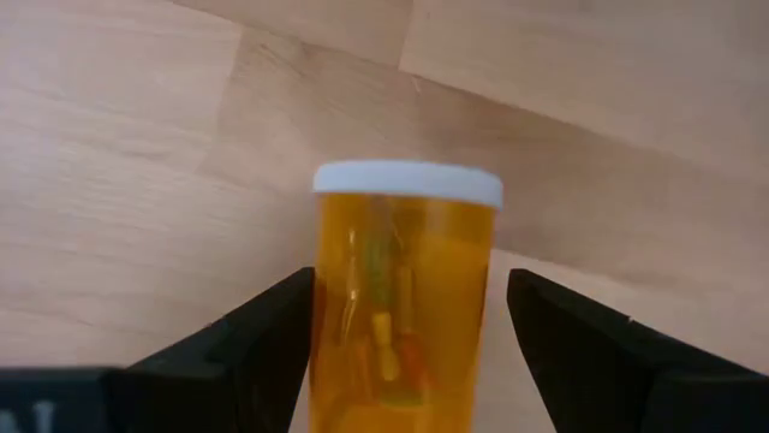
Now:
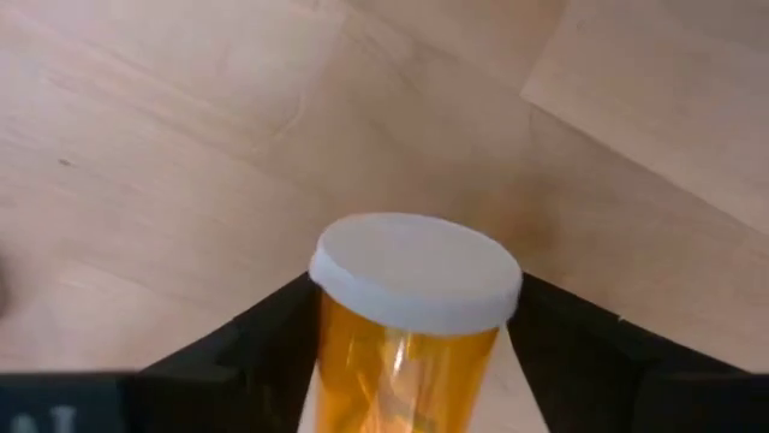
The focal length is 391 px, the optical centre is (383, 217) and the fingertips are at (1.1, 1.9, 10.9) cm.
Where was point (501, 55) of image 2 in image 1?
[374, 43]
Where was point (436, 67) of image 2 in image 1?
[323, 59]
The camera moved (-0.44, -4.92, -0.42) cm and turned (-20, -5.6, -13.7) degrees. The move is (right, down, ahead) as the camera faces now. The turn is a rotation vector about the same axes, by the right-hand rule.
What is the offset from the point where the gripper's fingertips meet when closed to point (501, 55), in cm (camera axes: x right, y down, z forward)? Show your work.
Same point in image 1: (374, 43)
Lens distortion: small
Without the rotation = (374, 43) rotated by (20, 5.6, 13.7) degrees = (488, -153)
Shift in y = -153 - 55 = -208 px
Pixels from centre = -153 - 217 = -370 px
Depth = (focal length × move down - pixels from centre × move ahead) / shift = (391 × (-4.92) - (-370) × (-0.42)) / (-208) = (-1923.72 - 155.4) / (-208) = -2079.12 / (-208) = 10.0 cm
Right of the camera = (x - centre x) × depth / focal length = (501 - 383) × 10.0 / 391 = 3.0 cm
Down from the camera = (y - centre y) × depth / focal length = (55 - 217) × 10.0 / 391 = -4.1 cm
Offset = (right, down, depth) - fingertips = (3.0, -4.1, 10.0) - (1.1, 1.9, 10.9) = (1.9, -6.0, -0.9) cm
Between the fingers? no
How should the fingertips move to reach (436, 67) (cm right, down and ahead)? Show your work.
Same point in image 1: (323, 59)
Lens distortion: small
Without the rotation = (323, 59) rotated by (20, 5.6, 13.7) degrees = (419, -140)
Shift in y = -140 - 67 = -207 px
Pixels from centre = -140 - 217 = -357 px
Depth = (focal length × move down - pixels from centre × move ahead) / shift = (391 × (-4.92) - (-357) × (-0.42)) / (-207) = (-1923.72 - 149.94) / (-207) = -2073.66 / (-207) = 10.0 cm
Right of the camera = (x - centre x) × depth / focal length = (436 - 383) × 10.0 / 391 = 1.4 cm
Down from the camera = (y - centre y) × depth / focal length = (67 - 217) × 10.0 / 391 = -3.8 cm
Offset = (right, down, depth) - fingertips = (1.4, -3.8, 10.0) - (1.1, 1.9, 10.9) = (0.3, -5.7, -0.9) cm
Between the fingers? no
